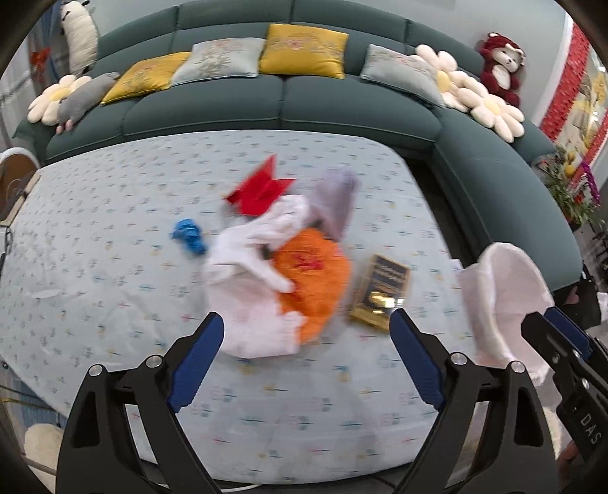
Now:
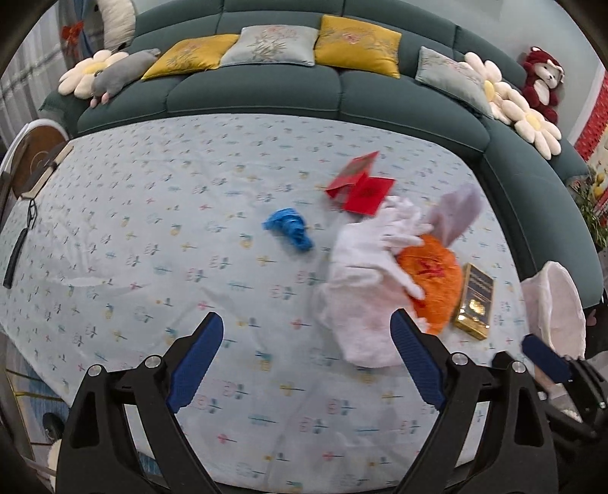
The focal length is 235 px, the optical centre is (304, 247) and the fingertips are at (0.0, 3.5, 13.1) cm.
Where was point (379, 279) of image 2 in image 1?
[230, 273]
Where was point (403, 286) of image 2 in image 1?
[262, 279]
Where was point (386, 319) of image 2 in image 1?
[251, 312]
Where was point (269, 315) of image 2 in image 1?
[167, 311]
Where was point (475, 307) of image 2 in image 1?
[378, 299]
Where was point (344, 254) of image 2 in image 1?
[215, 254]
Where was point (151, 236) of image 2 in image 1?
[92, 252]
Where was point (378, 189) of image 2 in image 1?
[277, 190]
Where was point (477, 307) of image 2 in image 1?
[380, 299]
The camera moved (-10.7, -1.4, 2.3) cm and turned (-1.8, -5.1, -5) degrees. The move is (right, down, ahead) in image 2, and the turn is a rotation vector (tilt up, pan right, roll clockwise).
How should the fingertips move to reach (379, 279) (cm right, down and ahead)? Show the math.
Match in image 1: (230, 273)
Lens distortion: small
With the camera's turn undone = (230, 273) rotated by (1.8, 5.1, 5) degrees = (251, 260)
Parallax in x = 251 - 379 = -128 px
Pixels from centre = 251 - 304 = -53 px
Depth = (focal length * move right - pixels from centre * move ahead) / parallax = (235 * (-10.7) - (-53) * 2.3) / (-128) = (-2514.5 - (-121.9)) / (-128) = -2392.6 / (-128) = 18.7 cm
Right of the camera ≈ 6.2 cm
Down from the camera ≈ 2.7 cm
From the fingertips = (right, down, depth) - fingertips = (6.2, 2.7, 18.7) - (0.0, 3.5, 13.1) = (6.2, -0.8, 5.6) cm
Is that point where the fingertips would close? no
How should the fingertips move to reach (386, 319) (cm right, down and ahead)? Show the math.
Match in image 1: (251, 312)
Lens distortion: too large to triangulate
Depth by eye ≈ 19.2 cm
Right of the camera ≈ 7.2 cm
Down from the camera ≈ 6.4 cm
From the fingertips = (right, down, depth) - fingertips = (7.2, 6.4, 19.2) - (0.0, 3.5, 13.1) = (7.2, 2.9, 6.1) cm
Is that point where the fingertips would close? no
